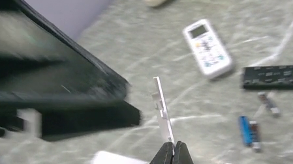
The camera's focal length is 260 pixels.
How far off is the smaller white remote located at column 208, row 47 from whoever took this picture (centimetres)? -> 43.4
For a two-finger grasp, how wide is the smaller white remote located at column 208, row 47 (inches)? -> 2.0
